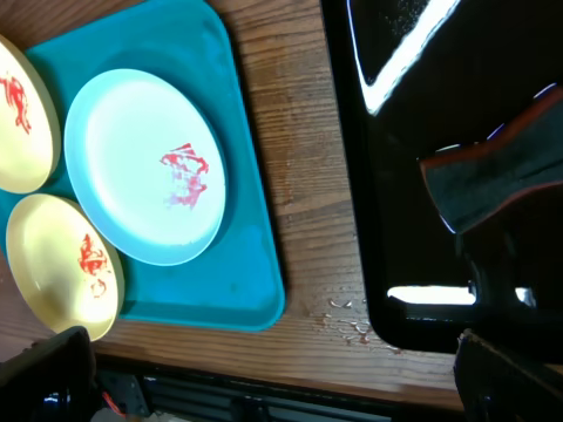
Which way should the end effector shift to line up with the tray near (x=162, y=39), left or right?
left
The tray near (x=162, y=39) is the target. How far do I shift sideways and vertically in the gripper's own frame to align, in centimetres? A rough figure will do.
left by 9 centimetres and up by 7 centimetres
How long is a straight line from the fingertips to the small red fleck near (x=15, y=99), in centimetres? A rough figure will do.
44 centimetres
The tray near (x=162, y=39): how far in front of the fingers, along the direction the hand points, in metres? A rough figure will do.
0.28 metres
